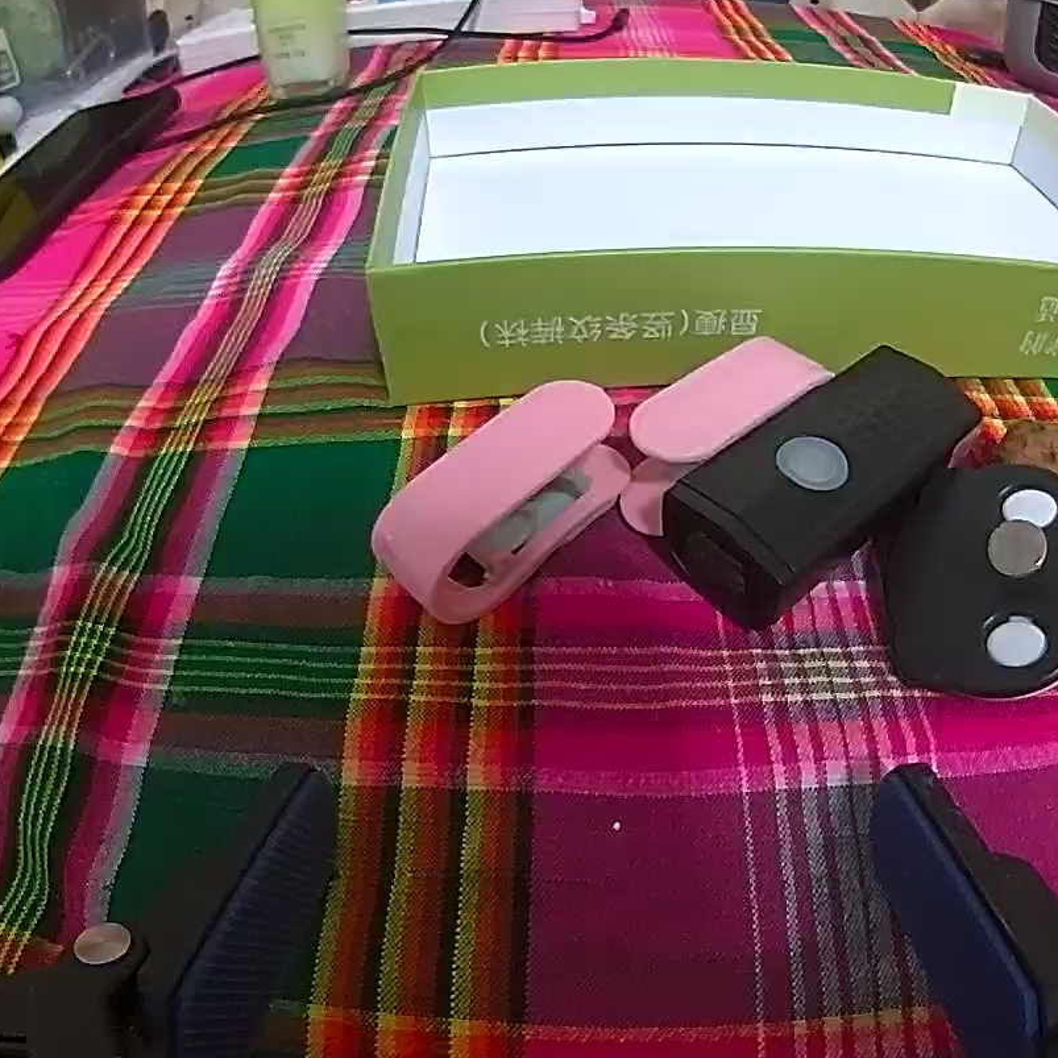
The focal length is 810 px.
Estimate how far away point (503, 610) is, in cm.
14.1
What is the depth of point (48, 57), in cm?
38.0
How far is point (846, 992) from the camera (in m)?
0.100
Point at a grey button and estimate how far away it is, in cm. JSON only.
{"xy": [807, 460], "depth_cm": 13.6}
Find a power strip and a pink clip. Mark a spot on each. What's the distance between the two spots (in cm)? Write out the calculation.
Power strip: pixel (514, 3), depth ≈ 38.1 cm
Pink clip: pixel (529, 478), depth ≈ 13.1 cm
Offset across the image ≈ 30.8 cm
Depth offset = 38.1 − 13.1 = 25.0 cm
Distance = √(offset across the image² + depth offset²) = √(30.8² + 25.0²) = 39.7 cm
